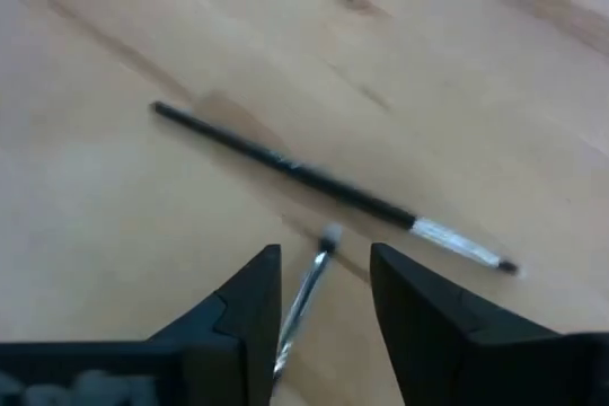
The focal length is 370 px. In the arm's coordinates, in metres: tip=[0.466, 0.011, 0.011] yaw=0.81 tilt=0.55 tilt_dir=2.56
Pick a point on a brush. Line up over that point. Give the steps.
Brush: at (338, 190)
Spot straight below the gripper: (334, 262)
Gap right in the picture ≈ 0.002 m
Gap up in the picture ≈ 0.027 m
Picture right, in the arm's axes = (cos(yaw), sin(yaw)) = (cos(0.81), sin(0.81)) = (0.689, 0.724)
Picture up, in the arm's axes = (-sin(yaw), cos(yaw)) = (-0.724, 0.689)
Move = gap right × picture right + gap up × picture up = 0.002 × (0.689, 0.724) + 0.027 × (-0.724, 0.689) = (-0.018, 0.020) m
Target = tip + move = (0.466, 0.011) + (-0.018, 0.020) = (0.448, 0.031) m
Length of the move = √((-0.018)² + 0.020²) = 0.027 m
Lined up to begin with (within 0.02 m)? 0.027 ≥ 0.02, so no
